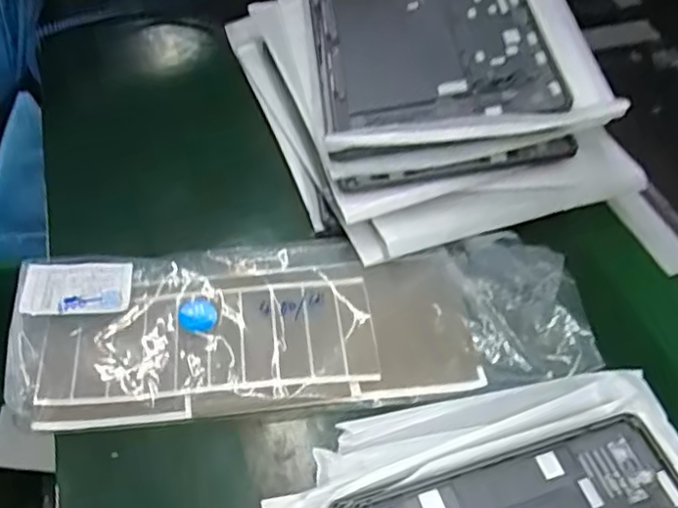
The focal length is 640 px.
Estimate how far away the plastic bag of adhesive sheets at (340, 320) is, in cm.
43.1
